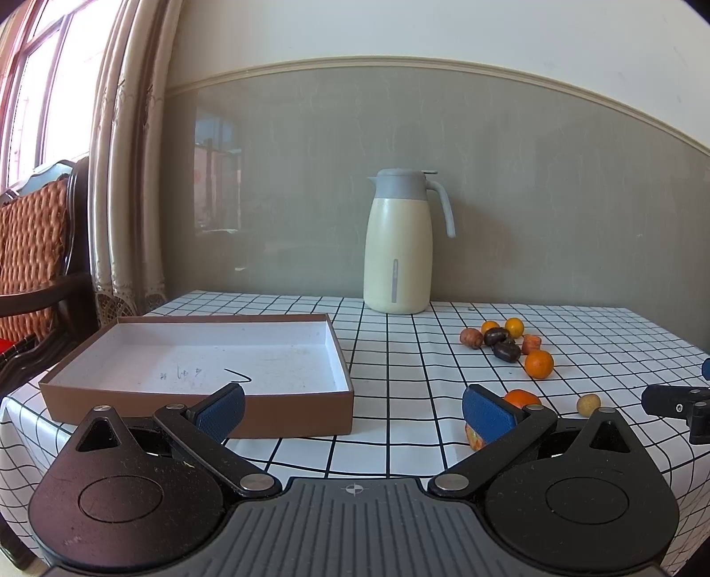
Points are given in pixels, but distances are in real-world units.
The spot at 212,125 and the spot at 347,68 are 36 cm apart.
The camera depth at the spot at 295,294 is 77 cm.
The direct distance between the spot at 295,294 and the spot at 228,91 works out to 55 cm.
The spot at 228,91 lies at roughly 66 cm from the camera.
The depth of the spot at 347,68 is 63 cm.
